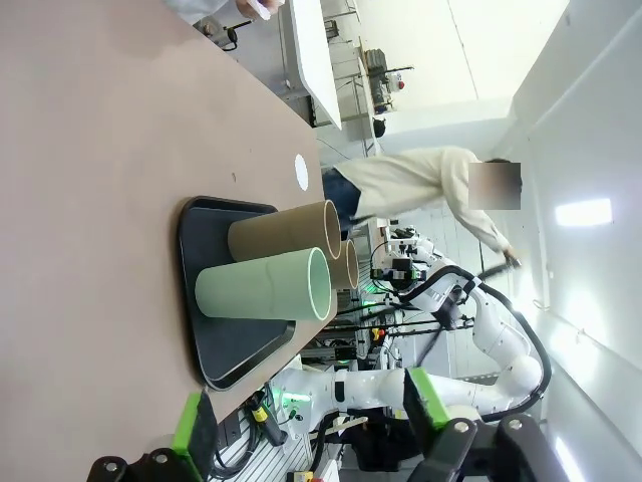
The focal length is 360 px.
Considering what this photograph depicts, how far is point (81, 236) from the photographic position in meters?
0.278

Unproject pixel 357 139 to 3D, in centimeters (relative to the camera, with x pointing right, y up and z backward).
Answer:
(55.6, 138.6, -446.6)

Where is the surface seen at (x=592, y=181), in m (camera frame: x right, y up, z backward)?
(2.306, 0.555, -2.358)

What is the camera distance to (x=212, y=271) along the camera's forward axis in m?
0.439

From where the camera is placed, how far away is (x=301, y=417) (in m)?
0.984

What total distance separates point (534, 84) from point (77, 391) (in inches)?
175.36

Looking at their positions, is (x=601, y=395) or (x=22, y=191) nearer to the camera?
(x=22, y=191)

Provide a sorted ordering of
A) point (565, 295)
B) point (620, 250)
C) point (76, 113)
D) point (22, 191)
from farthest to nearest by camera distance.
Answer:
point (565, 295) > point (620, 250) > point (76, 113) > point (22, 191)

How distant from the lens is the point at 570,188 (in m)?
2.780

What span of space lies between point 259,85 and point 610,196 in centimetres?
275.3

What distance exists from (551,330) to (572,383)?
2.147ft

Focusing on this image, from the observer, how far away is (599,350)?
2289 mm

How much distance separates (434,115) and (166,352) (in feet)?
15.108

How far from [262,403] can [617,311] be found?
271.6cm

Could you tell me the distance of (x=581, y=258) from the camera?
2.661 metres

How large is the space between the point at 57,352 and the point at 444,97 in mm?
4855

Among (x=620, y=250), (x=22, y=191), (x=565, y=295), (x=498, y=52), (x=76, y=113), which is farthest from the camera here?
(x=498, y=52)

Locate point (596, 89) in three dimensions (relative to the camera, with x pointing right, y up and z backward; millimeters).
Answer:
(2202, 1234, -2026)

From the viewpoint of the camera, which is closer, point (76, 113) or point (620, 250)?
point (76, 113)

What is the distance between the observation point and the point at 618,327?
79.51 inches

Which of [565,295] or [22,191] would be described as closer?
[22,191]

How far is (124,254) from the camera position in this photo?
331mm

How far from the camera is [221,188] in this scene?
1.806ft
